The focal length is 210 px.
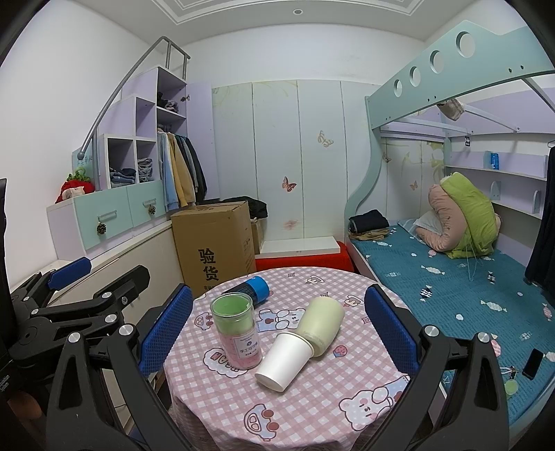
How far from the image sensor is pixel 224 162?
177.1cm

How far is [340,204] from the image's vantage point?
1.821 m

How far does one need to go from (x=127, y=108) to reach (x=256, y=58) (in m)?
1.240

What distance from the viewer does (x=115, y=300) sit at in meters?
0.092

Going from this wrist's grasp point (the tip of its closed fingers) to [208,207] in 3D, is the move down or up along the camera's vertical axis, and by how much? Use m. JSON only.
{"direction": "up", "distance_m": 0.155}

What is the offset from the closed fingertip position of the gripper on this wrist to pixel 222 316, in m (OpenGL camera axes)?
(-0.079, -0.094, -0.154)

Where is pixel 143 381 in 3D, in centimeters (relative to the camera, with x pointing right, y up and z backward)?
(-4.1, -4.8, -4.3)

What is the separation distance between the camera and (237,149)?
5.708 ft

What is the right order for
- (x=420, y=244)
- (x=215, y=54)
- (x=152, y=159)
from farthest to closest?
(x=215, y=54)
(x=420, y=244)
(x=152, y=159)

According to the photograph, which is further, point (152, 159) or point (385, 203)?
point (385, 203)

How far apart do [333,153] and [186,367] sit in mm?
1775

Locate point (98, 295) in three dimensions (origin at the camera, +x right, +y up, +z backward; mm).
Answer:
(-105, -41, -88)

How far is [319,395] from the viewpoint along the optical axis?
0.247 metres

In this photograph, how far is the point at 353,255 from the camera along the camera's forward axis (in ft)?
5.213

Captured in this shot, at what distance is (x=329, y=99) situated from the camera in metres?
1.585

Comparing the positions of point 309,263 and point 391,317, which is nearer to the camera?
point 391,317

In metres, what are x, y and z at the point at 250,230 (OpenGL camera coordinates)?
(-0.183, -0.029, -1.488)

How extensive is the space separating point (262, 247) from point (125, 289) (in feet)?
5.493

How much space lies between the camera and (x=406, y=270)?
107.0cm

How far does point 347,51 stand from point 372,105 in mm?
660

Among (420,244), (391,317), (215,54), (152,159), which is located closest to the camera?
(391,317)

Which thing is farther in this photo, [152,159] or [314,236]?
[314,236]

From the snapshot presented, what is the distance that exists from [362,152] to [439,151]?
0.877 metres

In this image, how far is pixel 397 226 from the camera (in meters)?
1.808

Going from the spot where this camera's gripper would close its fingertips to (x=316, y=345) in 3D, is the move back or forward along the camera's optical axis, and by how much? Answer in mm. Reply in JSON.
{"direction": "forward", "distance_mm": 177}

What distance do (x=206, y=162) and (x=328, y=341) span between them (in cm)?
171.3

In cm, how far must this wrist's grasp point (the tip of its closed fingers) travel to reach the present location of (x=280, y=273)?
55.4
